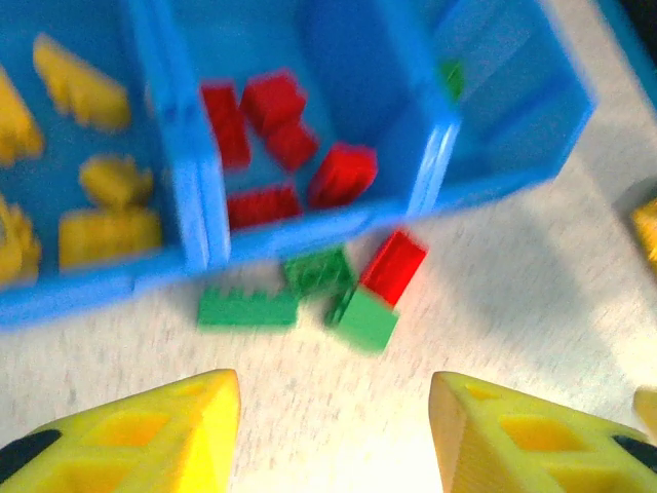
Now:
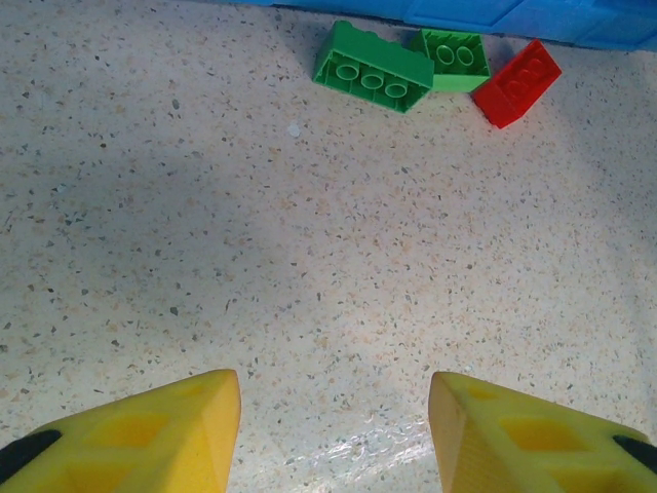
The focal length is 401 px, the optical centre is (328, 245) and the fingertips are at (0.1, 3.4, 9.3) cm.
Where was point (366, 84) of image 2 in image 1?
[242, 326]
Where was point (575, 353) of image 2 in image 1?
out of view
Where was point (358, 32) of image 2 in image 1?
[221, 300]
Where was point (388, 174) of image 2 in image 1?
[277, 393]
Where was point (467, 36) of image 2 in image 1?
[333, 248]
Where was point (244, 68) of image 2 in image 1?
[132, 340]
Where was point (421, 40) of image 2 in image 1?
[287, 272]
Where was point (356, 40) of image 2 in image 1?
[220, 308]
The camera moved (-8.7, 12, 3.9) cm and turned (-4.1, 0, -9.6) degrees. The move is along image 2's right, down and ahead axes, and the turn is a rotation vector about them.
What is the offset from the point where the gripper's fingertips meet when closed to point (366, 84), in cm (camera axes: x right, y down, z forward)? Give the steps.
Same point in image 1: (242, 326)
Lens distortion: small
Without the rotation = (242, 326) rotated by (4.1, 0, 9.6) degrees = (233, 281)
Shift in y = 281 - 84 = 197 px
Pixels from centre = 281 - 245 = 36 px
Depth = (focal length * move down - pixels from centre * move ahead) / shift = (401 * 12 - 36 * 3.9) / 197 = (4812 - 140.4) / 197 = 4671.6 / 197 = 23.7 cm
Right of the camera = (x - centre x) * depth / focal length = (366 - 328) * 23.7 / 401 = 2.2 cm
Down from the camera = (y - centre y) * depth / focal length = (84 - 245) * 23.7 / 401 = -9.5 cm
From the fingertips = (right, down, depth) - fingertips = (2.2, -9.5, 23.7) - (0.1, 3.4, 9.3) = (2.1, -12.9, 14.4) cm
If I closed now, would that point be between the fingertips? no
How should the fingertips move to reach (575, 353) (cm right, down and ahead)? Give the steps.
Same point in image 1: out of view, so can't triangulate
Estimated depth: about 27.5 cm
Right of the camera: about 17.2 cm
Down from the camera: about 7.5 cm
From the fingertips = (right, down, depth) - fingertips = (17.2, 7.5, 27.5) - (0.1, 3.4, 9.3) = (17.1, 4.1, 18.2) cm
If I closed now, would that point be between the fingertips? no
